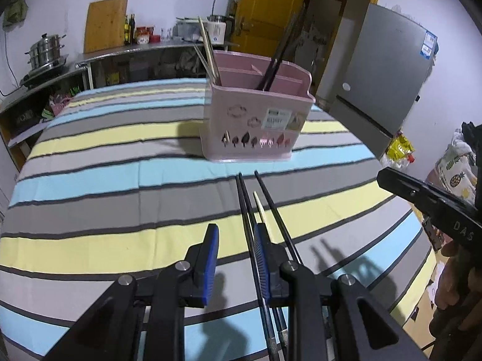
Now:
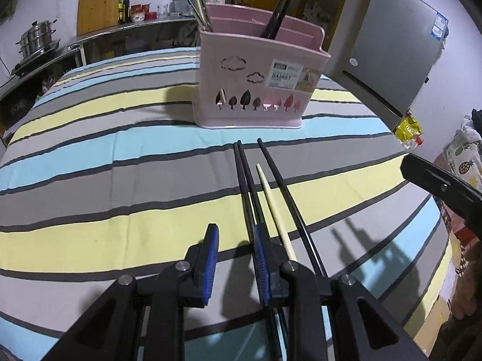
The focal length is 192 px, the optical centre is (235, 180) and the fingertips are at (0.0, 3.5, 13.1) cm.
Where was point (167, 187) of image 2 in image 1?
[185, 209]
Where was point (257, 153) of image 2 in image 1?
[254, 183]
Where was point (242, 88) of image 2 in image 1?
[243, 130]
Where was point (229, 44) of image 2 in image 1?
[234, 97]
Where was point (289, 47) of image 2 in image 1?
[281, 98]
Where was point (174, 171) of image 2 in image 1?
[189, 196]
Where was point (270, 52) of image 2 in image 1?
[265, 102]
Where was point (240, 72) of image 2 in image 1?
[241, 118]
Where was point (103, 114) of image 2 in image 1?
[124, 143]
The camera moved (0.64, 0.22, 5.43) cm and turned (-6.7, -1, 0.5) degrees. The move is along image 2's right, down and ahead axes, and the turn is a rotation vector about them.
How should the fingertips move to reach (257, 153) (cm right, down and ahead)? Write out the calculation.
Same point in image 1: (254, 183)
Lens distortion: small
Without the rotation = (254, 183) rotated by (6.7, 1, -0.5) degrees = (257, 160)
Parallax in y = 160 − 153 = 7 px, too small to triangulate
Depth by eye ≈ 19.8 cm
Right of the camera = (x − centre x) × depth / focal length = (257 − 235) × 19.8 / 192 = 2.3 cm
Down from the camera = (y − centre y) × depth / focal length = (153 − 180) × 19.8 / 192 = -2.8 cm
Offset = (right, down, depth) − fingertips = (2.3, -2.8, 19.8) − (0.0, 3.5, 13.1) = (2.3, -6.3, 6.7) cm
Is that point where the fingertips would close? no
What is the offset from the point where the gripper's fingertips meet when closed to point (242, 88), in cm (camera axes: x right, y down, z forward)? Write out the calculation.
Same point in image 1: (243, 130)
Lens distortion: too large to triangulate
Depth by eye ≈ 18.4 cm
Right of the camera ≈ 0.8 cm
Down from the camera ≈ -9.6 cm
Offset = (right, down, depth) − fingertips = (0.8, -9.6, 18.4) − (0.0, 3.5, 13.1) = (0.8, -13.1, 5.3) cm
Is that point where the fingertips would close? no
